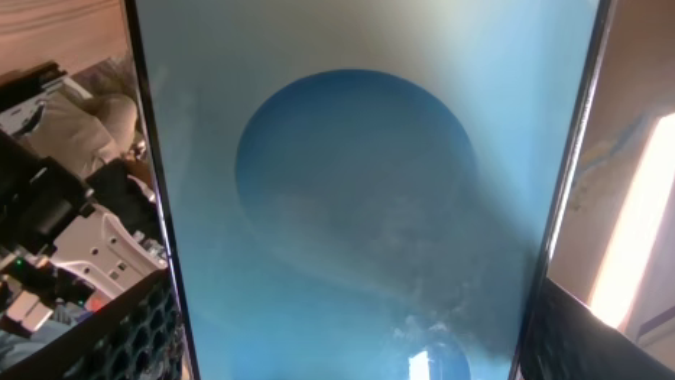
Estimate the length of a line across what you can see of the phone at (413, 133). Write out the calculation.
Real size ≈ 7.2 cm
Edges: (146, 133), (580, 133)
Size in the image = 580 − 146 = 434 px
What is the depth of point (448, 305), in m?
0.09
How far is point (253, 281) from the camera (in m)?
0.09
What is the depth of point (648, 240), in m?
2.02
